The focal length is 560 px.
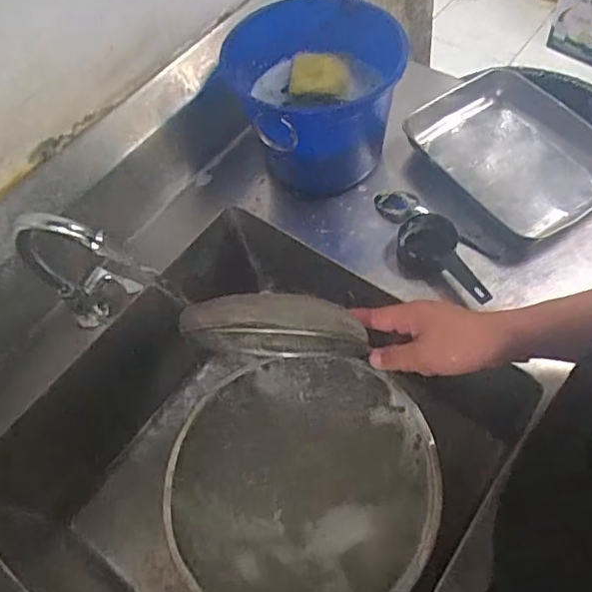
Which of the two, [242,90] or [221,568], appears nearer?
[221,568]

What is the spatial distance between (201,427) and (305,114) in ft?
1.332

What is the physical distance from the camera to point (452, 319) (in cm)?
51.6

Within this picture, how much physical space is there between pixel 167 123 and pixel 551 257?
19.74 inches

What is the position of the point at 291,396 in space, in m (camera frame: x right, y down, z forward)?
(-0.005, 0.126, 0.724)

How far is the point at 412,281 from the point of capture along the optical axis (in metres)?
0.651

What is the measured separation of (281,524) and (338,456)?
9.8 centimetres

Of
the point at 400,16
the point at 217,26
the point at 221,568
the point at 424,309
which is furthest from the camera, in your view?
the point at 400,16

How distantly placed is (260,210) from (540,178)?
1.204ft

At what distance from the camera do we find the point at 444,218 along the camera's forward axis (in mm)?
658

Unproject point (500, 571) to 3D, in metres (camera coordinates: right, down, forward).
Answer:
(0.170, 0.227, 0.473)

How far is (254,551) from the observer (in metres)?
0.630

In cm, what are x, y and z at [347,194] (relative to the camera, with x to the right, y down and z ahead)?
(6.9, -13.4, 72.3)

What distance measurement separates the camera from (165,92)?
0.683 metres

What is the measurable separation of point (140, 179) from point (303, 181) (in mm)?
211

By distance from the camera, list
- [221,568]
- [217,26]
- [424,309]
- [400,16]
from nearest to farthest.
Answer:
1. [424,309]
2. [221,568]
3. [217,26]
4. [400,16]

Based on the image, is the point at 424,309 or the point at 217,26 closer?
the point at 424,309

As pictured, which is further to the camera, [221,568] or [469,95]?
[469,95]

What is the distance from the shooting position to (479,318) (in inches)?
20.06

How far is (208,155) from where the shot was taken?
744mm

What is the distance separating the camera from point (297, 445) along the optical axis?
0.694m

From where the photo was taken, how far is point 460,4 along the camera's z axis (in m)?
1.738

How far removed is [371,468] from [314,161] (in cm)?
36.6
